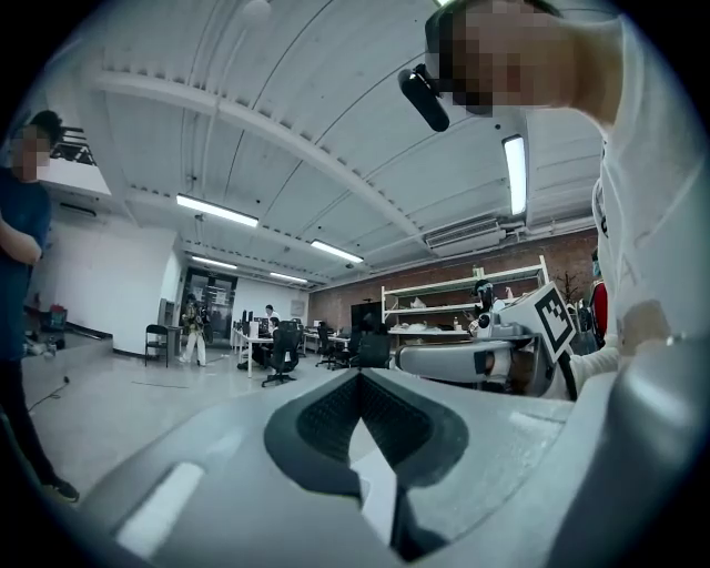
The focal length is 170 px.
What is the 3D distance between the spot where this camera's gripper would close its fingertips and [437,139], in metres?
2.159

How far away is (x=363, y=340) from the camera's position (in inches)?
106.83

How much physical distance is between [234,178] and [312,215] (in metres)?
1.364

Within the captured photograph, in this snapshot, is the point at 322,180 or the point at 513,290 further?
the point at 513,290

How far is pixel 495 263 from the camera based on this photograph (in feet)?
8.996

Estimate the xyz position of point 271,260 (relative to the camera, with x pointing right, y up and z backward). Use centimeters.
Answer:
(-267.6, 80.0, -478.2)

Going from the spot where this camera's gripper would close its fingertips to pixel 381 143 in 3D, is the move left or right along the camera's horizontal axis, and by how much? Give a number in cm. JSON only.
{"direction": "right", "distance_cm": 23.2}

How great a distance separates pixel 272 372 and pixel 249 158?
3834 mm

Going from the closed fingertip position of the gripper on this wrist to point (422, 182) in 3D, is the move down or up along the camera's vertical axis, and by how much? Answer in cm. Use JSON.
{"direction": "up", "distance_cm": 144.1}

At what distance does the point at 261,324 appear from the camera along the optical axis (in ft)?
9.988

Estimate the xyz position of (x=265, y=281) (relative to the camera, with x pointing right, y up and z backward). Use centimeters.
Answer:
(-338.1, 18.0, -566.4)

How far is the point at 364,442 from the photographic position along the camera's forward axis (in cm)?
134.0

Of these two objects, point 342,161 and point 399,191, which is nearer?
point 342,161

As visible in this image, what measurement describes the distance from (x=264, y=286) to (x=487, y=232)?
6.583m

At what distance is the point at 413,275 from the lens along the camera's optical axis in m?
4.052

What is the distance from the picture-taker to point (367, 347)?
103.12 inches

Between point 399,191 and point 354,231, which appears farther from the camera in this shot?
point 354,231

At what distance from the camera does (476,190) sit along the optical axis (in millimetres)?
1903

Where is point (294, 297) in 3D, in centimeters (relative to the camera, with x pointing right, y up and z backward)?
(-245.4, -45.2, -620.1)

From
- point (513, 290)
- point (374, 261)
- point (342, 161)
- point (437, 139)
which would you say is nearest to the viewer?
point (437, 139)

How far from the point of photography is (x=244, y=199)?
2.213m

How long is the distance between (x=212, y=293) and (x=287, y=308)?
2.784 meters

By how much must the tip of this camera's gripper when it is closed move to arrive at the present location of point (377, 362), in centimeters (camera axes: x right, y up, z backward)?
(29.1, -113.1, -235.8)

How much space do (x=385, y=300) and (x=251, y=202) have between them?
3533 millimetres

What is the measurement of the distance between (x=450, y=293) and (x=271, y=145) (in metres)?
3.838

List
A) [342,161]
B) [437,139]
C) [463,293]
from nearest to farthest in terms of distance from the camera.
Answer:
[437,139] → [342,161] → [463,293]

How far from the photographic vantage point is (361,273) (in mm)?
5302
